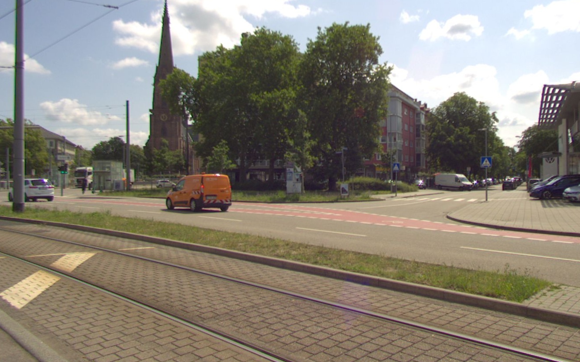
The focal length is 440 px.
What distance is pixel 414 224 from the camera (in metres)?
16.5

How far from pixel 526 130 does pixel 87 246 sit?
74.3 metres

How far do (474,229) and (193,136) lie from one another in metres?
54.0

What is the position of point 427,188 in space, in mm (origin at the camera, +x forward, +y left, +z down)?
(67490, -21749, 1198)

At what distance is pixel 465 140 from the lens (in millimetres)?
72154

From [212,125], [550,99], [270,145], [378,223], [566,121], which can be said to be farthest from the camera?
[212,125]

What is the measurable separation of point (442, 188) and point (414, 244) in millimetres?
60628

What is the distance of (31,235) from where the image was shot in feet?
43.6

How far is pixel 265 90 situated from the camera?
5118 centimetres

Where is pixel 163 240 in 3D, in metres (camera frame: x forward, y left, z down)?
(10.44, 2.84, 1.31)

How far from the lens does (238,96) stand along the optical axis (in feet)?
165

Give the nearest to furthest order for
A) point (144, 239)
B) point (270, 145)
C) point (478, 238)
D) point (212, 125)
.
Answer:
point (144, 239) → point (478, 238) → point (270, 145) → point (212, 125)

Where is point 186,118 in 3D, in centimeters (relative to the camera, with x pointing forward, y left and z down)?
(6066, 1361, -814)

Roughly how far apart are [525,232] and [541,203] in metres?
15.7

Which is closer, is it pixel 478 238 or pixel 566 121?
pixel 478 238

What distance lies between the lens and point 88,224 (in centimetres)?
1462

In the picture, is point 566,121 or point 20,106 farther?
point 566,121

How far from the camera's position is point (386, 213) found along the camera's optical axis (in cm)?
2214

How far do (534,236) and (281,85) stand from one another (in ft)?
143

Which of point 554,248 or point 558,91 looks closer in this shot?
point 554,248

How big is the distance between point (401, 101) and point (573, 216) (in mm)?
60142

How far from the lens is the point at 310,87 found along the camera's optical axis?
1902 inches

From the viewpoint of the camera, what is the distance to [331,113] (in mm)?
43674
